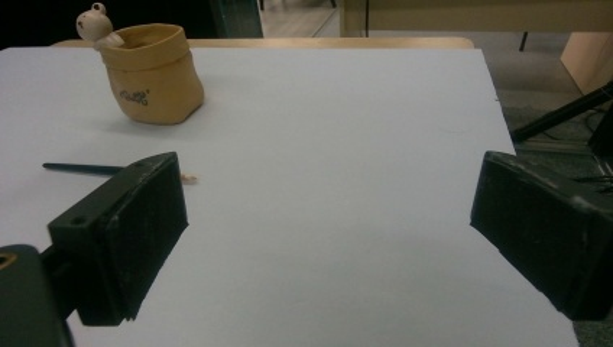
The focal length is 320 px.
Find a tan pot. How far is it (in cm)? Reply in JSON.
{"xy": [156, 86], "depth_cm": 28.3}
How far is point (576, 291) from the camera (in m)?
0.063
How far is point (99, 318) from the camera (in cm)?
6.5
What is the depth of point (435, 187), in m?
0.207
